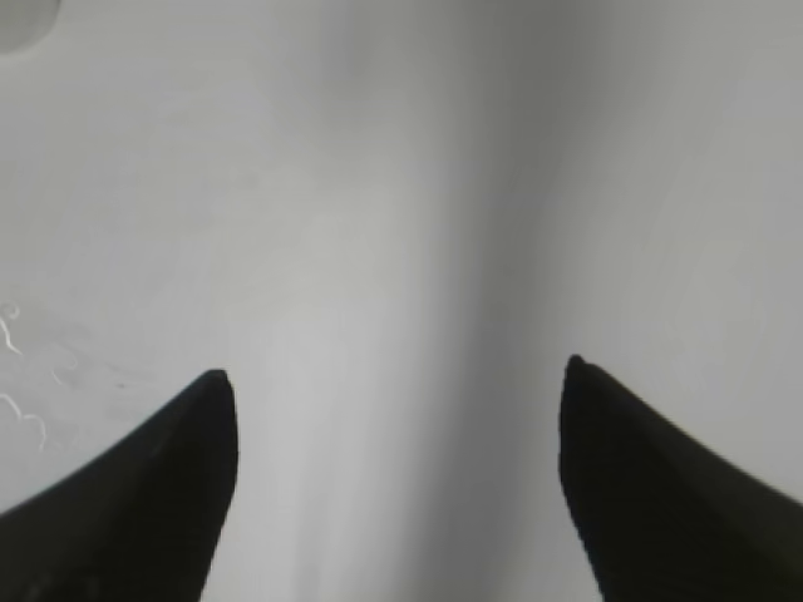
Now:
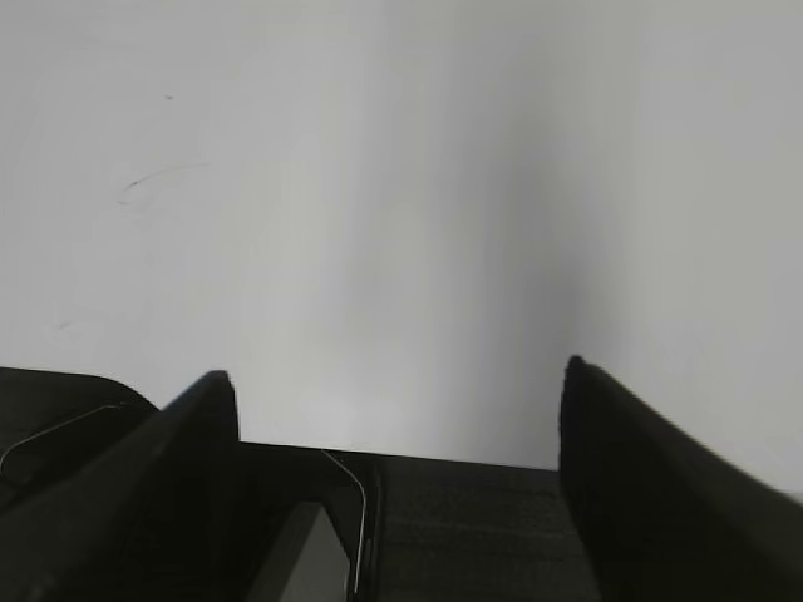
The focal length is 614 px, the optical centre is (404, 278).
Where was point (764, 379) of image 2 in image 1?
out of view
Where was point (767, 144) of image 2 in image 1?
[729, 423]
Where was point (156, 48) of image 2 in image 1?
[98, 330]
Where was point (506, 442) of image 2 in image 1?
out of view
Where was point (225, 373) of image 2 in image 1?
on the gripper
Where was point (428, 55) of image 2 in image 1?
[394, 335]
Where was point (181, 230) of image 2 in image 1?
hidden
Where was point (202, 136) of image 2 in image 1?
hidden
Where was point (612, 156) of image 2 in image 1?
hidden
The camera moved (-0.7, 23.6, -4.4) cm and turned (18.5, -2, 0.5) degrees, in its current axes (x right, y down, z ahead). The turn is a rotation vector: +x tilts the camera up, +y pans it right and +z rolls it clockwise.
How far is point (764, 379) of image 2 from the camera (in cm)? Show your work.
Same point in image 1: out of view, so can't triangulate
Depth ≈ 30.6 cm
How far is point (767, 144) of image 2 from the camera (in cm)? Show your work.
Same point in image 1: (729, 423)
Lens distortion: small
Corrected for the turn = (729, 423) rotated by (-18.5, 2, -0.5) degrees = (810, 661)
Parallax in y = 661 - 144 = 517 px
Pixels from centre = 661 - 278 = 383 px
Depth = (focal length · move down - pixels from centre · move ahead) / parallax = (614 · 23.6 - 383 · (-4.4)) / 517 = (14490.4 - (-1685.2)) / 517 = 16175.6 / 517 = 31.3 cm
